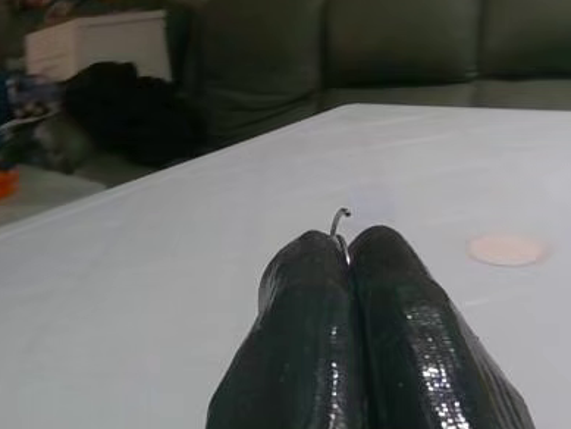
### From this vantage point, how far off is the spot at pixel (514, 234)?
Depth: 38.7 centimeters.

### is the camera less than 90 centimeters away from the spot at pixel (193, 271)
Yes.

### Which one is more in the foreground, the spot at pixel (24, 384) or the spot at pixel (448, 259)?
The spot at pixel (24, 384), I think.

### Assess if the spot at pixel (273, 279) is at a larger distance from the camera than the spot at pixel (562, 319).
No.

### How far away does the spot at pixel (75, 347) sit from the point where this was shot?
It's about 31.9 centimeters away.

